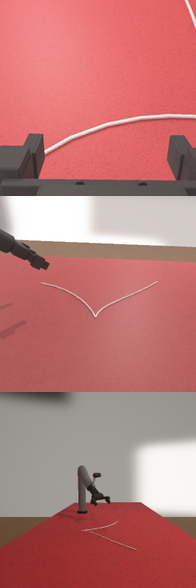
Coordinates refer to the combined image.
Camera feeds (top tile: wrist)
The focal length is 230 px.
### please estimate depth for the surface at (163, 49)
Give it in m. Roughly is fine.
0.40

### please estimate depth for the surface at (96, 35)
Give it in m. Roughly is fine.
0.42

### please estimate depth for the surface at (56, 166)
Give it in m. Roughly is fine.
0.30

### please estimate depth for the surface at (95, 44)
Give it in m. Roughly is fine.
0.41

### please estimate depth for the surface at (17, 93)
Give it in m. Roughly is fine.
0.36

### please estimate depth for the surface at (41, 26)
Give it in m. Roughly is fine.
0.44

